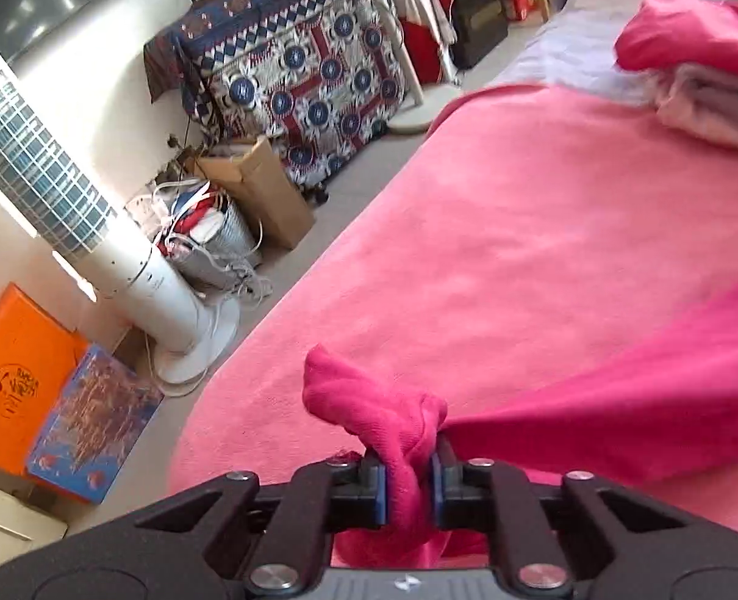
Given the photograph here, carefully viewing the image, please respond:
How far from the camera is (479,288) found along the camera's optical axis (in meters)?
0.262

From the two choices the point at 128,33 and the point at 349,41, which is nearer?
the point at 128,33

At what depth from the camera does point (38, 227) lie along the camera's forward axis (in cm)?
81.5

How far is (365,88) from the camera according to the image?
1.368 m

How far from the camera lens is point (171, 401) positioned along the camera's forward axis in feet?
3.610

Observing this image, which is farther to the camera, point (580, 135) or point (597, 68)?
point (597, 68)

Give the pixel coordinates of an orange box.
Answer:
(0, 384)

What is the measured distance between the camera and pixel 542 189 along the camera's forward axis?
0.298m

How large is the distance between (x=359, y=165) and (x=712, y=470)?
4.405 ft

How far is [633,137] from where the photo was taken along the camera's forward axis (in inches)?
11.90

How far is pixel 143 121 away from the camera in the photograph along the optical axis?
1141 millimetres

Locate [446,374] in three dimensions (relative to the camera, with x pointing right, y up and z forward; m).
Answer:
(0.040, -0.039, 0.234)

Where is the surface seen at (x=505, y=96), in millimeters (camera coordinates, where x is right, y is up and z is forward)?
(121, 190, 377)

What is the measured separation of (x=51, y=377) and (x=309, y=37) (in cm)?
114.6

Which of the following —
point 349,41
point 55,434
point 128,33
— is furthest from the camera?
point 349,41

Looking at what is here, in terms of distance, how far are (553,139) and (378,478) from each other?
31.7 centimetres

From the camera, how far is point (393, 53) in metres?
1.381

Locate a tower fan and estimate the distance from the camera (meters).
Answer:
(74, 195), 0.825 meters

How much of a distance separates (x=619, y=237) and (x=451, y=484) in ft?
0.735
